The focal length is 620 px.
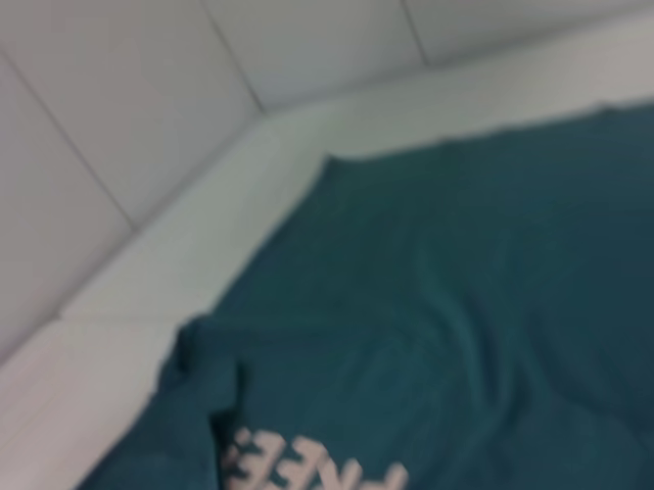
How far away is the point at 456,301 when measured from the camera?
1.690ft

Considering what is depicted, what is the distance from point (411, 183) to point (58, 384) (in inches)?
18.95

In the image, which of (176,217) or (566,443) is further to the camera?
(176,217)

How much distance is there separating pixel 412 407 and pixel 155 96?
2.826 ft

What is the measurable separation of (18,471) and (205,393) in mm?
229

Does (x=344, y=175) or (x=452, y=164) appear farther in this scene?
(x=344, y=175)

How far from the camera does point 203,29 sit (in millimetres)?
1204

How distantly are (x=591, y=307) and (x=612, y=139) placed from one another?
0.791 ft

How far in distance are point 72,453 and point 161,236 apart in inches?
17.45

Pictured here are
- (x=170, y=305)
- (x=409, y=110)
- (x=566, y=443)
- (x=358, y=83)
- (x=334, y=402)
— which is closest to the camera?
(x=566, y=443)

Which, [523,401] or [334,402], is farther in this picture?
[334,402]

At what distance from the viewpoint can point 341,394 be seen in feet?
1.60

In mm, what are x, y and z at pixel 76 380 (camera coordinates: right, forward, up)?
(-299, 730, -155)

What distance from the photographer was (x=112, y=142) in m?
1.05

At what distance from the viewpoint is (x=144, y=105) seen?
1096 mm

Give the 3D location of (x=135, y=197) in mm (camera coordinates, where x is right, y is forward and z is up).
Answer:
(-340, 1074, 87)

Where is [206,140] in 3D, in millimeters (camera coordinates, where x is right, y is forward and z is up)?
(-243, 1200, 208)

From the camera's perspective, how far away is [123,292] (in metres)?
0.88

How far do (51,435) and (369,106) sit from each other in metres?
0.68

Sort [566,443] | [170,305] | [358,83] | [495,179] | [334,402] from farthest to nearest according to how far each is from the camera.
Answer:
[358,83], [170,305], [495,179], [334,402], [566,443]

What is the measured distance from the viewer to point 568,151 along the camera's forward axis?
0.63m

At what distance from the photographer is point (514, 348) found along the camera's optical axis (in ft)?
1.44

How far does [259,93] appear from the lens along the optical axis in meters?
1.28
